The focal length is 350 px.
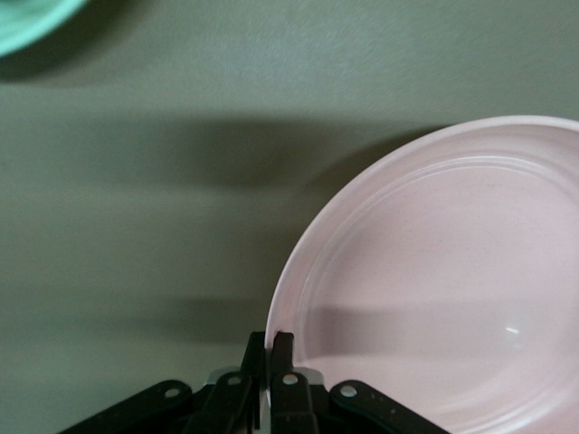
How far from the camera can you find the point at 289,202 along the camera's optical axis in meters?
0.16

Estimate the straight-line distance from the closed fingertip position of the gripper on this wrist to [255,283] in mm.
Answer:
34

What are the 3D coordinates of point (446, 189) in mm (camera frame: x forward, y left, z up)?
(144, -64, 13)

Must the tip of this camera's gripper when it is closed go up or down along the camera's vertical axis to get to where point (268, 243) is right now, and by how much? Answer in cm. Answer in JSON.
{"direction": "up", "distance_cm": 5.1}

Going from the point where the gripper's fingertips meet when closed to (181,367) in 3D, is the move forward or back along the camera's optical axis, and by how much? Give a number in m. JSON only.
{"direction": "forward", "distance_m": 0.027}

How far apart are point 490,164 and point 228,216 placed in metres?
0.11

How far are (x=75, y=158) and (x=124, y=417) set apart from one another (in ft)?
0.36

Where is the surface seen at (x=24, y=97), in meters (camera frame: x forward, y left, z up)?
(0.145, 0.112, 0.052)

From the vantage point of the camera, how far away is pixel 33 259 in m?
0.17

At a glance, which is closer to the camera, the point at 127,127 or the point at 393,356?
the point at 127,127

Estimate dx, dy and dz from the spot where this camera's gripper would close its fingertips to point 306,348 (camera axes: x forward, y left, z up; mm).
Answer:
(-1, -17, 3)

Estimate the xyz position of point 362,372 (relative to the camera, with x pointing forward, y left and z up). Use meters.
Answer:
(0.173, -0.035, -0.075)

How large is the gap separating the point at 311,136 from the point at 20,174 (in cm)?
13.1

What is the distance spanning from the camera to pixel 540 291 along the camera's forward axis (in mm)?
161

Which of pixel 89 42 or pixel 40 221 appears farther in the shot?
pixel 40 221

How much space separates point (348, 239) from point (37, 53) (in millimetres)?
148

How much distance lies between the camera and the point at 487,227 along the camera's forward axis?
0.499 feet

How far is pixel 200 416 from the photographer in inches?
3.63

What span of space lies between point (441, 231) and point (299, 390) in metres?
0.09

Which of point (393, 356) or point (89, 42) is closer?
point (89, 42)

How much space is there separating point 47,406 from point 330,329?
172 mm

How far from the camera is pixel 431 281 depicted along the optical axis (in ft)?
0.53

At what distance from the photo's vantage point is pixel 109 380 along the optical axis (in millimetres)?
194

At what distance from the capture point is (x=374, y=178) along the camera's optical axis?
13.4 cm

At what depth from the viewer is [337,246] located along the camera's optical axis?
151mm
